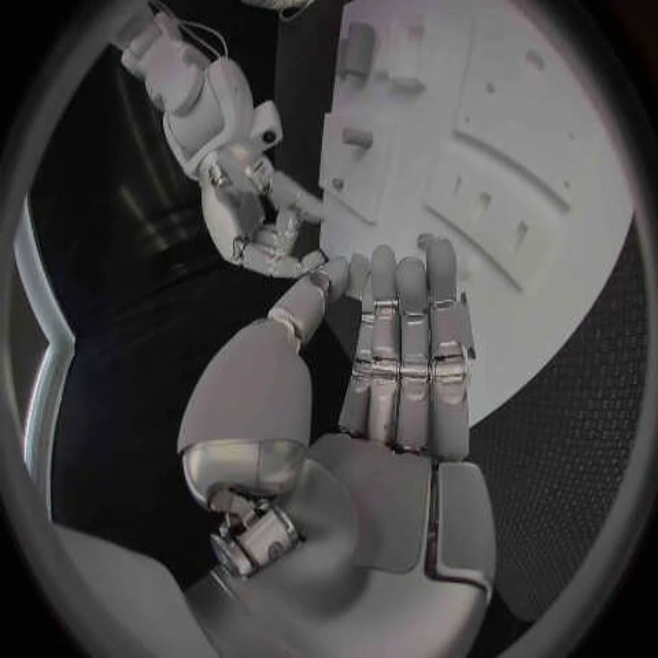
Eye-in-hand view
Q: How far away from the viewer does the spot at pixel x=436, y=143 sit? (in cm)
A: Maybe 13.2 cm.
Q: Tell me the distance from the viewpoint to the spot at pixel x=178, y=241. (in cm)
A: Close to 105.0 cm.
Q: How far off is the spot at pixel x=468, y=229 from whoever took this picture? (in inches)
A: The depth is 5.3 in.
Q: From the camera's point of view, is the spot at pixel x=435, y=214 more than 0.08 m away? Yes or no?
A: Yes
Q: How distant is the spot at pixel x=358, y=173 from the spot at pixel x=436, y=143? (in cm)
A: Just about 11.5 cm.
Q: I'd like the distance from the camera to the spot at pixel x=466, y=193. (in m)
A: Approximately 0.123 m.
